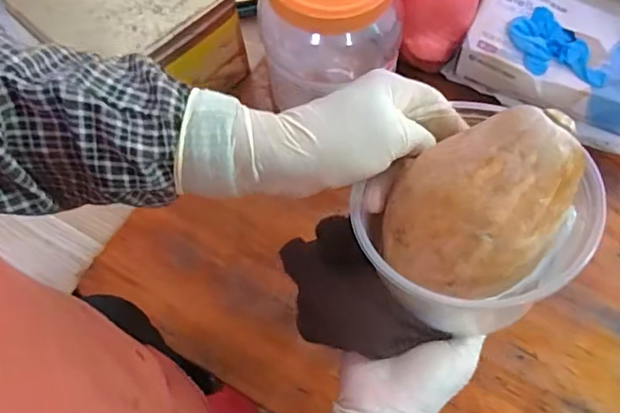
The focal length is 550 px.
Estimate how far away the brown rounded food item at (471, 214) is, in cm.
30.2
